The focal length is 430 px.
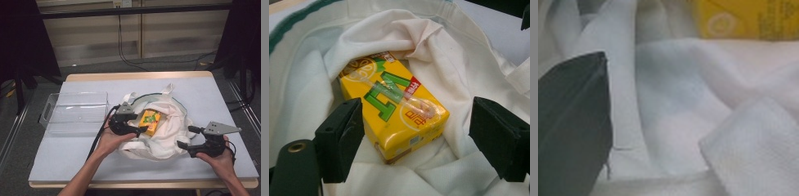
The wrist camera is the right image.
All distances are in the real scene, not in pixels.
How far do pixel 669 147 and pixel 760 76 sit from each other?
4.9cm

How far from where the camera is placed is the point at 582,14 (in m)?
0.239

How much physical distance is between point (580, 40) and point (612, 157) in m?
0.060

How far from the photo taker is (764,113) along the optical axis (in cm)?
10.1

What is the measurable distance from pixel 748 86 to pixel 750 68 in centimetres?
1.6

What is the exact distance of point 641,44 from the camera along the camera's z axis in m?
0.219

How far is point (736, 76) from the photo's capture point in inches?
7.46

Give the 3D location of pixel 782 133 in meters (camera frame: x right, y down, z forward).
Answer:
(0.026, 0.008, 0.096)

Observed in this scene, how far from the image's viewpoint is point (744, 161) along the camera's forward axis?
0.096 m

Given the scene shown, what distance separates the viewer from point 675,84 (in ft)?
0.691

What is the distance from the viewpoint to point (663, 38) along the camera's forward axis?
0.770ft

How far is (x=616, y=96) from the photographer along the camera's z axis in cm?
18.8

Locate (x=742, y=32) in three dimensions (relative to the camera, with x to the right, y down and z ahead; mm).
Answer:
(38, -34, 218)

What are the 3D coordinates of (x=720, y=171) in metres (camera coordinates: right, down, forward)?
(0.012, 0.016, 0.097)

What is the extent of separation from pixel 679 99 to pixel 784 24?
6.9 cm

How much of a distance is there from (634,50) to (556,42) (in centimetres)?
4.8

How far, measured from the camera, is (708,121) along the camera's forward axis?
7.64 inches
